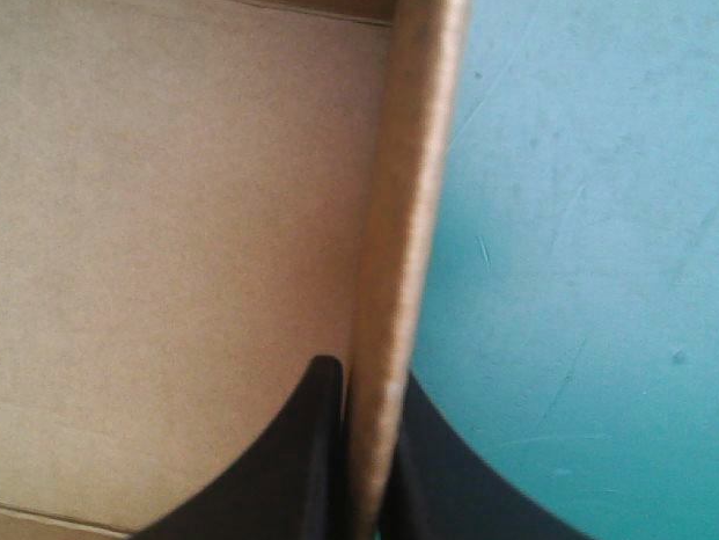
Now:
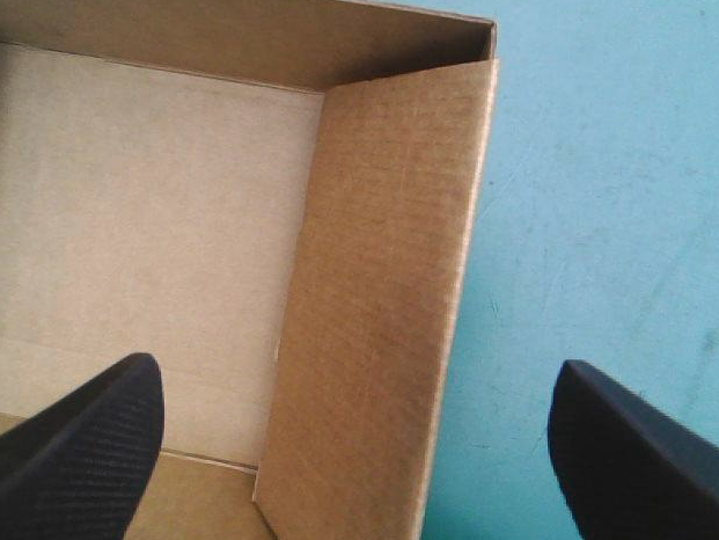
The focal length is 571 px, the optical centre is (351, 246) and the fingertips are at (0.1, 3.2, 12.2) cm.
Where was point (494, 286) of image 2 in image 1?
[485, 225]
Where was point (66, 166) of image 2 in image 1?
out of view
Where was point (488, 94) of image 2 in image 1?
out of view
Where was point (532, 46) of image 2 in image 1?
out of view
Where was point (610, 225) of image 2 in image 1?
[648, 129]
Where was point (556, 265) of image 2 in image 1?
[570, 191]
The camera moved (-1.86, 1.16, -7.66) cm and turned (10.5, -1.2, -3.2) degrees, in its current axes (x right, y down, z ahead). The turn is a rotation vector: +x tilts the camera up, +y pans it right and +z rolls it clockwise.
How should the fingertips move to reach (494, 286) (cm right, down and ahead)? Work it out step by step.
Same point in image 1: (485, 225)
Lens distortion: small
Without the rotation = (485, 225) rotated by (-10.5, 1.2, 3.2) degrees = (497, 338)
Shift in y = 338 − 286 = 52 px
Pixels from centre = 338 − 246 = 92 px
Depth = (focal length × move down − pixels from centre × move ahead) / shift = (571 × 1.16 − 92 × (-7.66)) / 52 = (662.36 − (-704.72)) / 52 = 1367.08 / 52 = 26.3 cm
Right of the camera = (x − centre x) × depth / focal length = (494 − 351) × 26.3 / 571 = 6.6 cm
Down from the camera = (y − centre y) × depth / focal length = (286 − 246) × 26.3 / 571 = 1.8 cm
From the fingertips = (right, down, depth) − fingertips = (6.6, 1.8, 26.3) − (0.1, 3.2, 12.2) = (6.5, -1.4, 14.1) cm
Is that point where the fingertips would close? no
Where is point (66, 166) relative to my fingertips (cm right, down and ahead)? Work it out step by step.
Same point in image 1: out of view, so can't triangulate
Depth ≈ 27.1 cm
Right of the camera = (x − centre x) × depth / focal length = (66 − 351) × 27.1 / 571 = -13.5 cm
Down from the camera = (y − centre y) × depth / focal length = (166 − 246) × 27.1 / 571 = -3.8 cm
From the fingertips = (right, down, depth) − fingertips = (-13.5, -3.8, 27.1) − (0.1, 3.2, 12.2) = (-13.6, -7.0, 14.9) cm
Is that point where the fingertips would close? no
